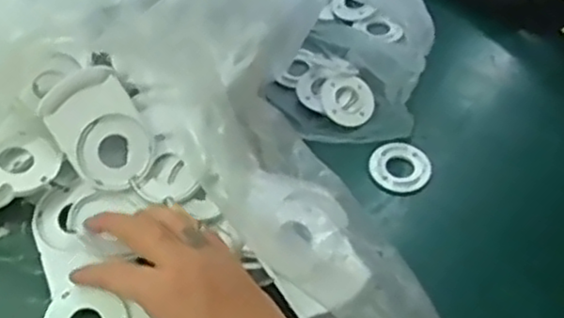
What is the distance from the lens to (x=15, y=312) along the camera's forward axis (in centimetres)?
44.6

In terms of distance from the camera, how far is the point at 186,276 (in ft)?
1.234

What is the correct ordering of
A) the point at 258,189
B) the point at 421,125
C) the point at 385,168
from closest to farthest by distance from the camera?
the point at 258,189
the point at 385,168
the point at 421,125

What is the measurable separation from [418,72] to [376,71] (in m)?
0.051

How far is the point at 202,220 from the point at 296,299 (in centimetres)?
8.8

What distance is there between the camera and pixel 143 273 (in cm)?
38.7

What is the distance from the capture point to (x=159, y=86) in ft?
1.556

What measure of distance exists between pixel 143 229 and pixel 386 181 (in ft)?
0.629

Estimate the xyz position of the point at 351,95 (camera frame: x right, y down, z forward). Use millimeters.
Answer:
(56, -52, 558)

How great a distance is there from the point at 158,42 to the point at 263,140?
104 millimetres

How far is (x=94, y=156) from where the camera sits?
0.476m

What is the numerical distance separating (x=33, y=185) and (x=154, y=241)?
0.109 metres

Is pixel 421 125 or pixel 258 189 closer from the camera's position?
pixel 258 189

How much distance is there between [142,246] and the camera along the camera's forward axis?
406 millimetres

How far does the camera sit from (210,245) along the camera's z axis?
423 mm

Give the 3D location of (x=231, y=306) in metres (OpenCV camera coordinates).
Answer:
(-0.027, 0.078, 0.370)

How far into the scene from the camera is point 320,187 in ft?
1.615

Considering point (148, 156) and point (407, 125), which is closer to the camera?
point (148, 156)

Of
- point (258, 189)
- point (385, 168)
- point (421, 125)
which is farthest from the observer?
point (421, 125)

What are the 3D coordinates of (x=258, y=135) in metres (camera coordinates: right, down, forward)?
(-0.017, -0.017, 0.498)

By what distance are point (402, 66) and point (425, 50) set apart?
0.021 metres

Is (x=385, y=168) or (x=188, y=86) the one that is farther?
(x=385, y=168)

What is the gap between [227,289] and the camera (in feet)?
1.255
